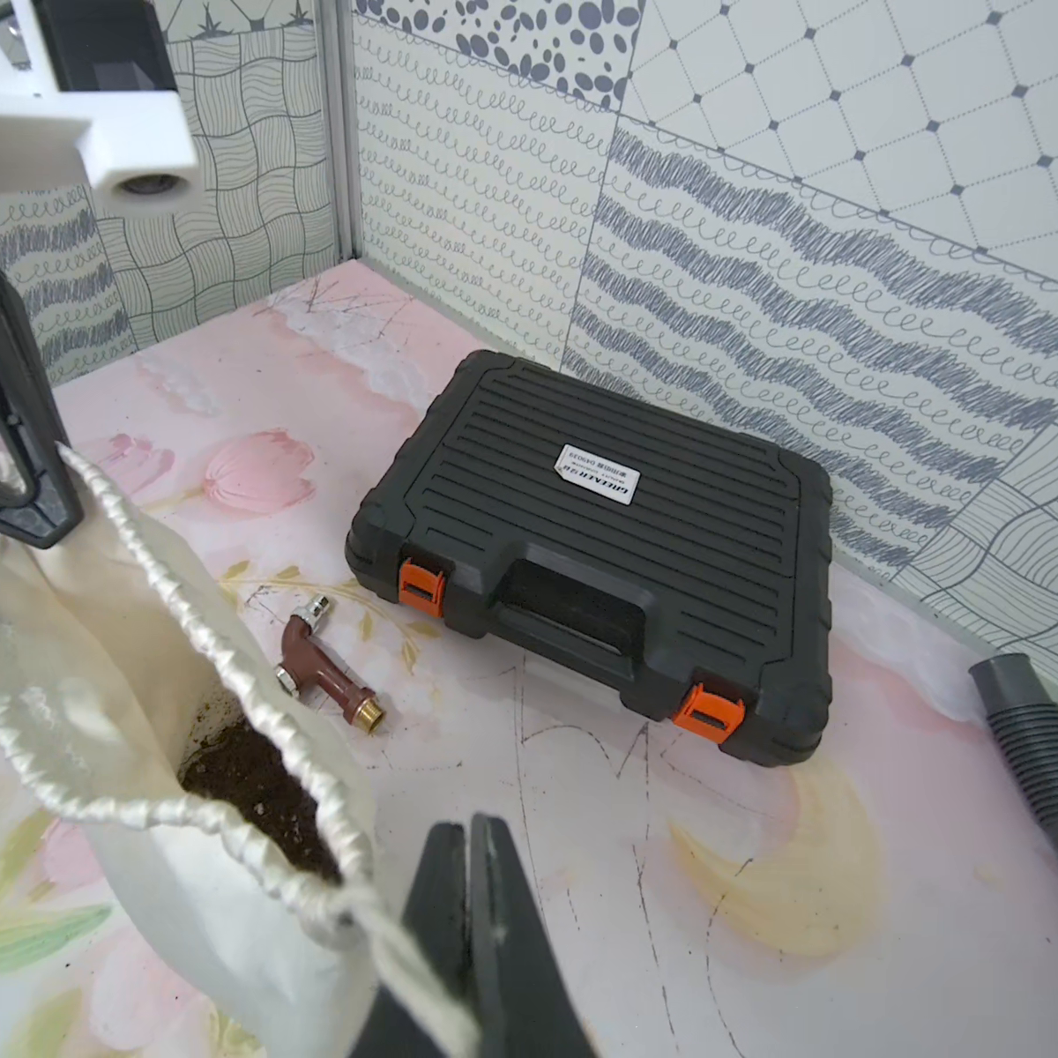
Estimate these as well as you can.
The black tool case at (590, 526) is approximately 35.8 cm in width.
